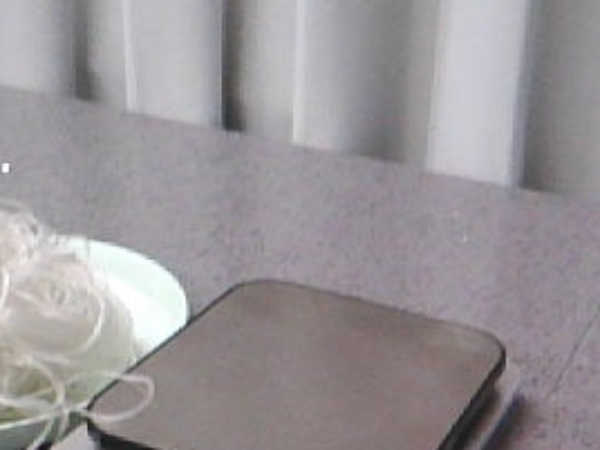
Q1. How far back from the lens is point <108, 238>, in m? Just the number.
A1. 0.661

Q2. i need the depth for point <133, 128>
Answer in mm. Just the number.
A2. 834

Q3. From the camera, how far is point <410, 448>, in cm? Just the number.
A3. 40.9

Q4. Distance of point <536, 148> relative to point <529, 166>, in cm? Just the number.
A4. 1.3

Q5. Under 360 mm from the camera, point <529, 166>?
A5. No

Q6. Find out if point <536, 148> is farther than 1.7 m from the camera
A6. No

